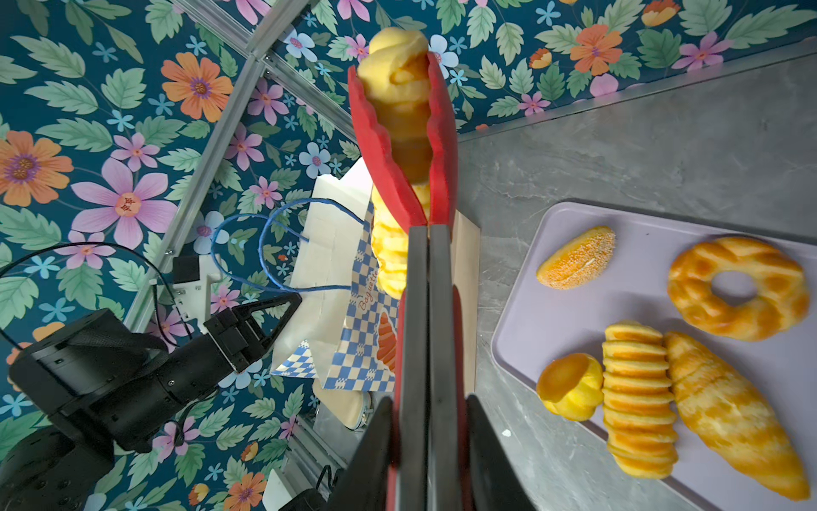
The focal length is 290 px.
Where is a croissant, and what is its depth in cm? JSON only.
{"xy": [724, 410], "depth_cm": 26.3}
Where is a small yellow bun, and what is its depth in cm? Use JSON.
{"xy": [577, 263], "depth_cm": 37.3}
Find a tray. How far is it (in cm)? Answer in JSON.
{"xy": [554, 323], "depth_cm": 42.4}
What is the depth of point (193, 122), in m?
0.58
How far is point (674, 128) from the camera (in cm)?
40.9
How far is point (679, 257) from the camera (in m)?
0.34
